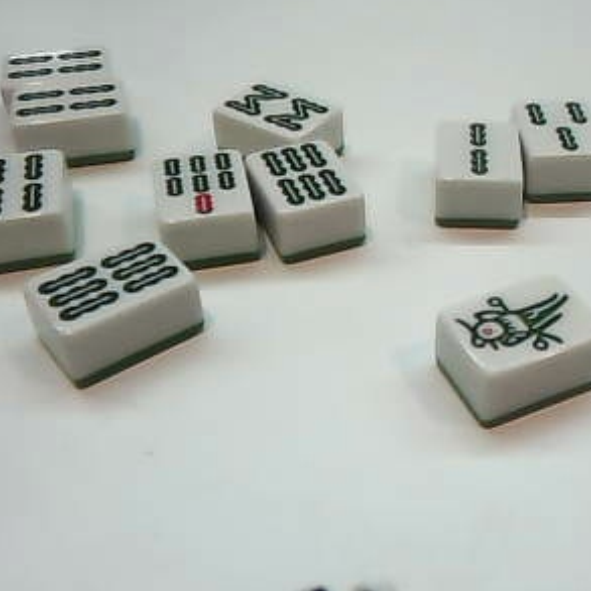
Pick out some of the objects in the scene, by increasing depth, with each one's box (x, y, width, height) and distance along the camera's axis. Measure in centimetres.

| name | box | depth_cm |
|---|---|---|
| white mahjong tile | [24, 242, 180, 145] | 26.8 |
| white mahjong tile | [153, 149, 109, 119] | 31.0 |
| white mahjong tile | [246, 141, 119, 121] | 31.7 |
| white mahjong tile | [436, 121, 88, 107] | 33.9 |
| white mahjong tile | [10, 79, 125, 88] | 36.4 |
| white mahjong tile | [212, 83, 133, 70] | 36.4 |
| white mahjong tile | [0, 46, 111, 61] | 39.4 |

